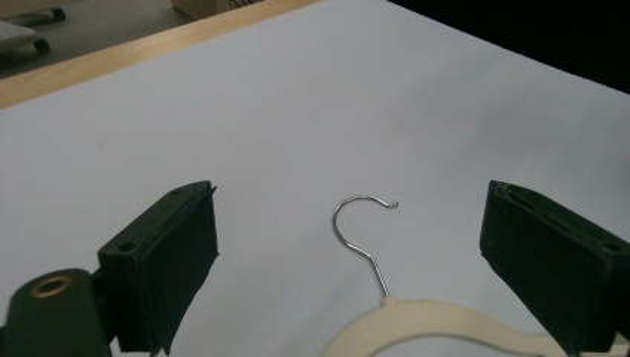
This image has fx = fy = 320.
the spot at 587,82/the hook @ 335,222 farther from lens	spot at 587,82
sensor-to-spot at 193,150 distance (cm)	26.4
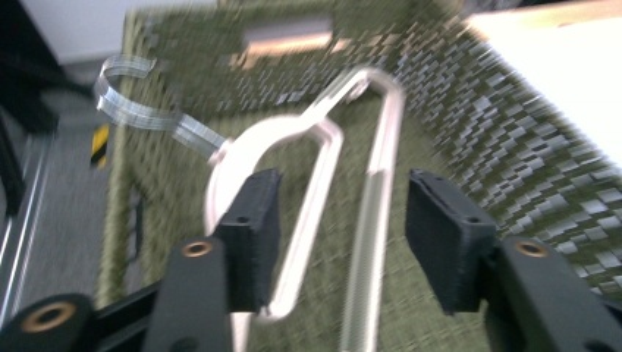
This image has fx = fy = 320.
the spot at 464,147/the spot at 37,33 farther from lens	spot at 37,33
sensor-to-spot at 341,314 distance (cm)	23.1
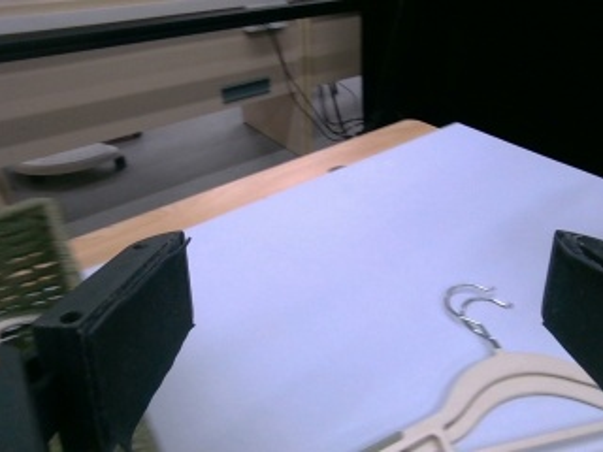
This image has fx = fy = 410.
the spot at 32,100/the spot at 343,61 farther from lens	spot at 343,61
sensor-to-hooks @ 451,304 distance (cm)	37.3
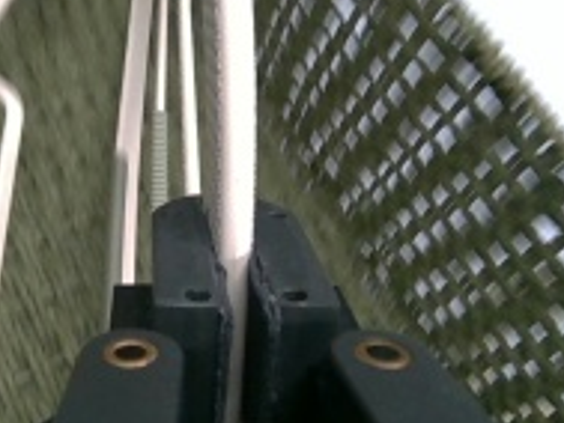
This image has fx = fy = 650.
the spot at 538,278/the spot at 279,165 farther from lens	spot at 279,165
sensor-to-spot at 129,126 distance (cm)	27.5
